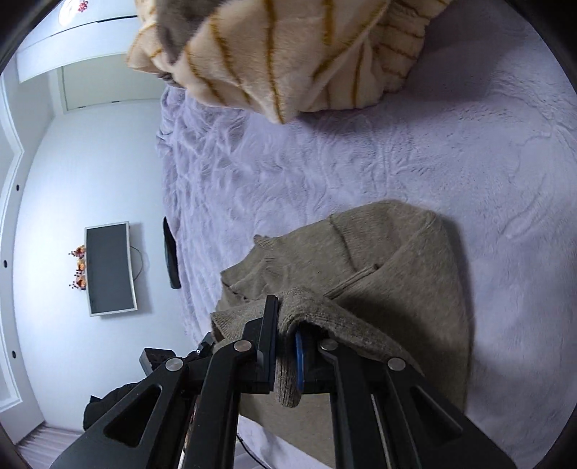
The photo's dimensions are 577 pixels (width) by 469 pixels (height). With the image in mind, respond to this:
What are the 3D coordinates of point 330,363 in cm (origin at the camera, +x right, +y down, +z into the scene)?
(1.7, 4.2, 7.0)

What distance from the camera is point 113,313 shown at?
50.75 inches

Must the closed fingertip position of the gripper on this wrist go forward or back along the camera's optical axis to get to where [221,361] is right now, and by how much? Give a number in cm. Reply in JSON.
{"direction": "back", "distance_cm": 6.2}

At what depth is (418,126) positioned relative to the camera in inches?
2.96

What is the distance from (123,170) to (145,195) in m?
0.376

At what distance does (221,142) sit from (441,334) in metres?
0.341

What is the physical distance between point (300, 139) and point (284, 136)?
0.97 inches

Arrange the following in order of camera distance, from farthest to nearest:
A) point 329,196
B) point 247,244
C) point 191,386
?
1. point 247,244
2. point 329,196
3. point 191,386

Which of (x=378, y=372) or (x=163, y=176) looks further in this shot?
(x=163, y=176)

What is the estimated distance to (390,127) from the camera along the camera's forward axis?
8.7 cm

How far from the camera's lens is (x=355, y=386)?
2.11 inches

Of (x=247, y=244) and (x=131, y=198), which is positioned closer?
(x=247, y=244)

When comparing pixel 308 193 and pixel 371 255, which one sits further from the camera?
pixel 308 193

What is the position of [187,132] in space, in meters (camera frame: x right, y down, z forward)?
(-0.238, -0.282, 0.464)

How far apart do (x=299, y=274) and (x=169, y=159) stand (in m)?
0.960

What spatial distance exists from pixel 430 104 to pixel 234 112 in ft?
0.854

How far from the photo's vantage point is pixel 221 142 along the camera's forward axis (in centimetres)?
29.8

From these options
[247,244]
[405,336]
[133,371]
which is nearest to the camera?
[405,336]

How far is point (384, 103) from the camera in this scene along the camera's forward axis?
8.8 cm

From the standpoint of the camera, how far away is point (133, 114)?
1785 mm

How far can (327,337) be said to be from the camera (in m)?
0.083

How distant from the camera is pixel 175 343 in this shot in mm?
1477

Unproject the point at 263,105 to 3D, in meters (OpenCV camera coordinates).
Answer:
(-0.008, -0.062, 0.084)

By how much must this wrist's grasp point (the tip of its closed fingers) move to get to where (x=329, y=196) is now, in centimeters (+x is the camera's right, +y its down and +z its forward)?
(3.2, -7.1, 2.2)

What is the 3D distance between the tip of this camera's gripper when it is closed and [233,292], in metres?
0.182

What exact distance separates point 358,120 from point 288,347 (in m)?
0.118

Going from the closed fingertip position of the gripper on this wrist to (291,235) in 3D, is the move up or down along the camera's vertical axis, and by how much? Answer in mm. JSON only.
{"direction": "up", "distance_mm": 45}
